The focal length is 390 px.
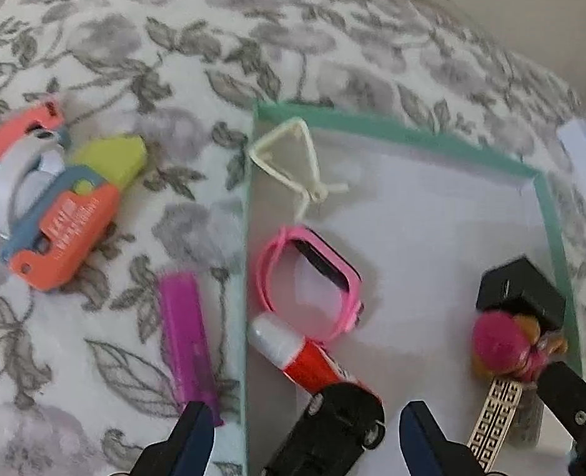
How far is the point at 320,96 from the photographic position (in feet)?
0.909

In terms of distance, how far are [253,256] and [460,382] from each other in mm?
147

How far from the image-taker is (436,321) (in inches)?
8.73

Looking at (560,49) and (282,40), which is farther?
(560,49)

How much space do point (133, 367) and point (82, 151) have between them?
128 millimetres

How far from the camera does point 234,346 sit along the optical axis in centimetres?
19.4

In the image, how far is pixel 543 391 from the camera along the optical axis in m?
0.133

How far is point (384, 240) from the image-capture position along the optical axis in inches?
9.27

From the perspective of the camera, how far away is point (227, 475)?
165mm

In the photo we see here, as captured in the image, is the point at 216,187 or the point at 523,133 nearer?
the point at 216,187

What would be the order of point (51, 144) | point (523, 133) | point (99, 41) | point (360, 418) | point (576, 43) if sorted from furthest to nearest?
point (576, 43) → point (523, 133) → point (99, 41) → point (51, 144) → point (360, 418)

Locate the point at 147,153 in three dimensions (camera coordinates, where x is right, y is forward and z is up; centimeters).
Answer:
(-9.1, 22.8, 5.6)

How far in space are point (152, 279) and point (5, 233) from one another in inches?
3.67

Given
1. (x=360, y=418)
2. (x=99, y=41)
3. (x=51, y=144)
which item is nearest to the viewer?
(x=360, y=418)

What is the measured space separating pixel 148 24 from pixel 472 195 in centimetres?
29.8

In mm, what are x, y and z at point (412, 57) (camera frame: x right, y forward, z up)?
(110, 329, 178)

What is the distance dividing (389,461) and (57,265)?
208mm

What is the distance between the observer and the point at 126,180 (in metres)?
0.209

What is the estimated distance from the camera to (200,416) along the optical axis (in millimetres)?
97

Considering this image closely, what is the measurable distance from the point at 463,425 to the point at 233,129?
0.240 m

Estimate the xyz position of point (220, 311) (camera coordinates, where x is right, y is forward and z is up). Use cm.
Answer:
(-3.9, 19.9, -3.8)

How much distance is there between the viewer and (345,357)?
0.200 m

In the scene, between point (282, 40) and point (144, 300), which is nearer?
point (144, 300)
